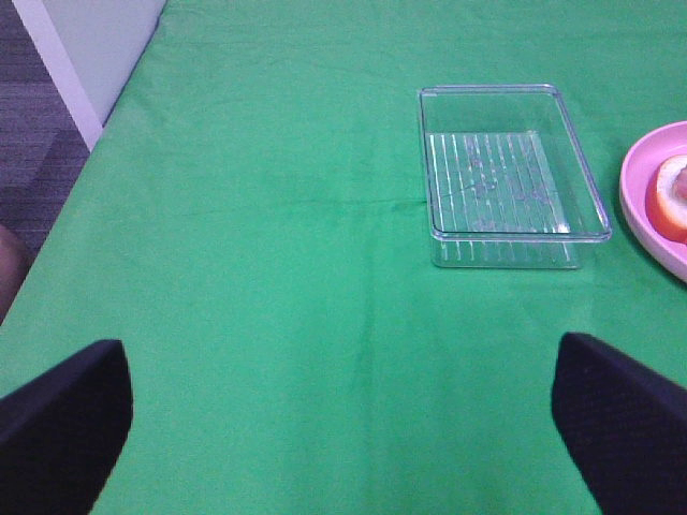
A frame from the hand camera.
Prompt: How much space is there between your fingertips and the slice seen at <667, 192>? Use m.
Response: 0.440m

